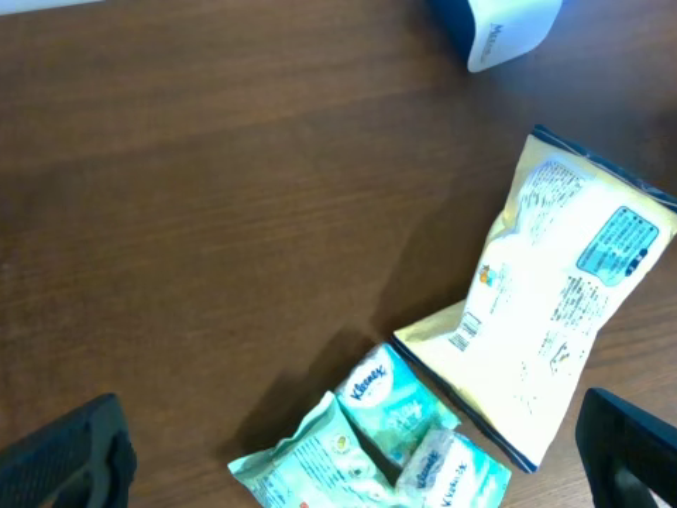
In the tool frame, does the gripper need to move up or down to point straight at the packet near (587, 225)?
down

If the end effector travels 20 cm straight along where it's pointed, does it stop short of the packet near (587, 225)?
Yep.

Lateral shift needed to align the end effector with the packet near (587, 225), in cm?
16.9 to the right

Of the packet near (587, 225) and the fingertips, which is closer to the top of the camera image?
The packet near (587, 225).

